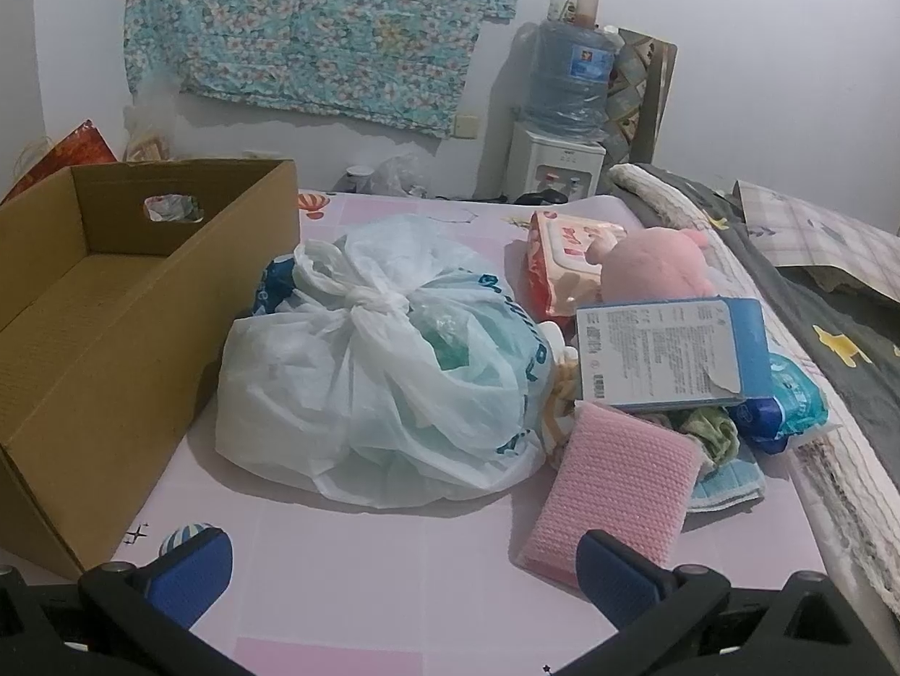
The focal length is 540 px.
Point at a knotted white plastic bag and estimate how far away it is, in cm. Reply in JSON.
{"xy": [380, 373], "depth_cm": 28.4}
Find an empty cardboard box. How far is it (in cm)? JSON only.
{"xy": [34, 356], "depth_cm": 42.1}
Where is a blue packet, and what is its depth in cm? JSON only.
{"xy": [677, 351], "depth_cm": 31.2}
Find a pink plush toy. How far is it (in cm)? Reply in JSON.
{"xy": [655, 262], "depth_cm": 36.6}
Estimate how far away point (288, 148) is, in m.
1.80
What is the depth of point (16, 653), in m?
0.05
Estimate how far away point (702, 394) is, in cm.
30.3
